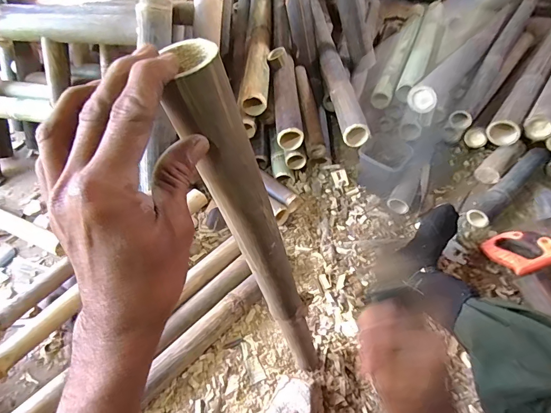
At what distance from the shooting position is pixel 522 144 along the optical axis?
1.044 m

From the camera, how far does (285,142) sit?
92.1 centimetres

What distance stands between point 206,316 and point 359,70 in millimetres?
894

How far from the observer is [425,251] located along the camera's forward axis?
773 mm

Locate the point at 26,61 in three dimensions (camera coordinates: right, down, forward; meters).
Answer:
(-0.783, -0.457, 1.049)

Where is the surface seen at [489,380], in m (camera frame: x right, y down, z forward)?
(0.299, 0.246, 0.529)

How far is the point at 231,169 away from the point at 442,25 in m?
1.368

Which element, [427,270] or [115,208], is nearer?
[115,208]

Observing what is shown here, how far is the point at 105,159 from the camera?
0.175 metres

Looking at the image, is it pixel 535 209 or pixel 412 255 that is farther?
pixel 535 209

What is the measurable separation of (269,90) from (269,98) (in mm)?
36

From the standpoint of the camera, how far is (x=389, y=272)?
794 mm

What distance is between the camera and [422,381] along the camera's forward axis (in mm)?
277

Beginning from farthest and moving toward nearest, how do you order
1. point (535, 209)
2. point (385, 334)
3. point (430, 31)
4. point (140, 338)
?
point (430, 31) > point (535, 209) > point (385, 334) > point (140, 338)

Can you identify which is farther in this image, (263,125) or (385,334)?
(263,125)

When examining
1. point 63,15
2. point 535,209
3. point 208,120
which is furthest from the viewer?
point 535,209

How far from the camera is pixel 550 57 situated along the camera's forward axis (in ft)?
3.601

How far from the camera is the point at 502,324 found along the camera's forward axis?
57.5 centimetres

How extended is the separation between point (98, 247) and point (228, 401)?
1.942 feet

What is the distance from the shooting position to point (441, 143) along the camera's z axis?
42.49 inches

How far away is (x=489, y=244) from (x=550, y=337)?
360mm

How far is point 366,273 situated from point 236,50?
101.5 cm

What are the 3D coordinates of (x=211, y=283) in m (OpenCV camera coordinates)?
(-0.142, 0.168, 0.764)
